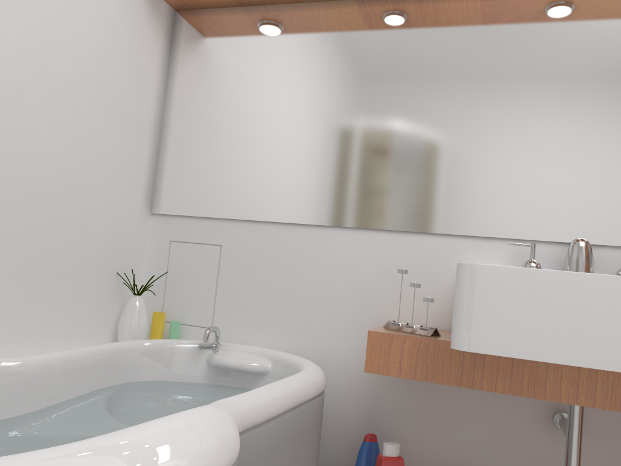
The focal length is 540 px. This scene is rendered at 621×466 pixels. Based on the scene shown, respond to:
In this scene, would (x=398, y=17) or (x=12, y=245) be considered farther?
(x=398, y=17)

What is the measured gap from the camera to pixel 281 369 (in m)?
1.85

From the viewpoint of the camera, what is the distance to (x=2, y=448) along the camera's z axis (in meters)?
1.11

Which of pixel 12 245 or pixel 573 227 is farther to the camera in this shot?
pixel 573 227

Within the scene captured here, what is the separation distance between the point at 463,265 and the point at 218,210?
113 cm

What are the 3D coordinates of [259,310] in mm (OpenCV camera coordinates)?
(-198, 299, 2078)

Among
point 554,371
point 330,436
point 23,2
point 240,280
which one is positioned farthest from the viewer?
point 240,280

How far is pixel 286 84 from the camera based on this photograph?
7.00 ft

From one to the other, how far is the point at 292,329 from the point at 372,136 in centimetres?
78

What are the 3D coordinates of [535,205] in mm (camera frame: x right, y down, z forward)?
(757, -93, 1808)

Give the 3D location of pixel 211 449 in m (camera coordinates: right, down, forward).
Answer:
(-0.13, 0.28, 0.71)

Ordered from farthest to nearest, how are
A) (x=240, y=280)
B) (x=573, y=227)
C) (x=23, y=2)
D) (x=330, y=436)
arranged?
(x=240, y=280) → (x=330, y=436) → (x=573, y=227) → (x=23, y=2)

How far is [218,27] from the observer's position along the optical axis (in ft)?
7.39

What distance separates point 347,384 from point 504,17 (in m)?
1.42

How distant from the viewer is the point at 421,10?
199cm

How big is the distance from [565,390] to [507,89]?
102 centimetres

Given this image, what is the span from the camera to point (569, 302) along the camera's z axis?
1.26m

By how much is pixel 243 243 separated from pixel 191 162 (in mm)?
414

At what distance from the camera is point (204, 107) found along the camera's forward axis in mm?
2234

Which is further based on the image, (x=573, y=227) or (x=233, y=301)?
(x=233, y=301)

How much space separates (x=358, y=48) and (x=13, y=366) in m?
1.56

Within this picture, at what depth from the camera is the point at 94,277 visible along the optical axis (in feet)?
6.44

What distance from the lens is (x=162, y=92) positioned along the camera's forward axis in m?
2.28
